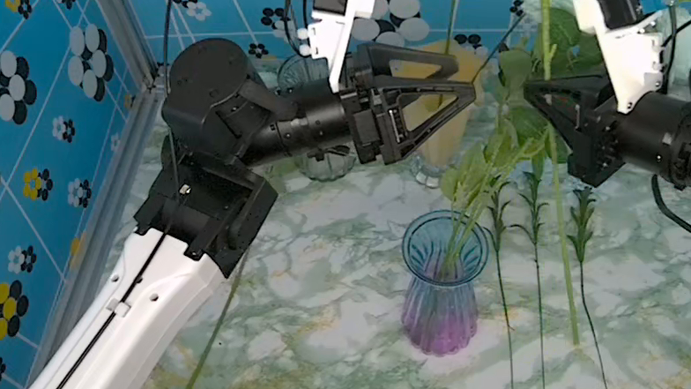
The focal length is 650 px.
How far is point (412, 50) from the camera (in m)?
0.571
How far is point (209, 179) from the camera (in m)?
0.509
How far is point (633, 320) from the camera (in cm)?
92.4
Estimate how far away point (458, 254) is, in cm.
78.6
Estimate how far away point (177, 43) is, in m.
1.231
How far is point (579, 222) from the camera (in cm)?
100.3
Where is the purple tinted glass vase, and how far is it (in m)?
(447, 251), 0.780 m
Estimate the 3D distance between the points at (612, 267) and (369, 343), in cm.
37.7
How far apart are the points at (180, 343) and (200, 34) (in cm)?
56.6
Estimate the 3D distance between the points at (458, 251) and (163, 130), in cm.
63.2
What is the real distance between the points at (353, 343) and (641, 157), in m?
0.573
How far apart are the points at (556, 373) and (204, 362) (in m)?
0.480
